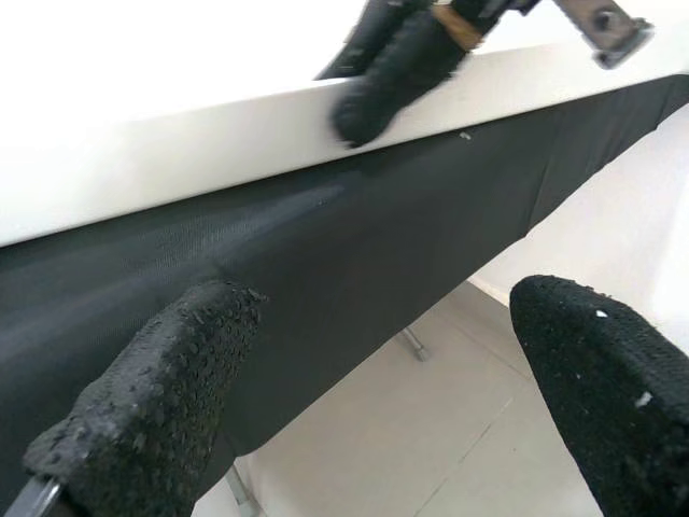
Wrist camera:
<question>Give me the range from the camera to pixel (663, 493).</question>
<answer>Maybe 5.8 cm.</answer>
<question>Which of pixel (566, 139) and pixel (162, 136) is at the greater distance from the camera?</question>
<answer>pixel (566, 139)</answer>
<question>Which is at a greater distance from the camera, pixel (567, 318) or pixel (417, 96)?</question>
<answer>My answer is pixel (417, 96).</answer>
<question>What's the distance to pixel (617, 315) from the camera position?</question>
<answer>7.2 cm or so.</answer>
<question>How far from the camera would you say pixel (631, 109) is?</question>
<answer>Pixel (631, 109) sits about 34.3 cm away.</answer>
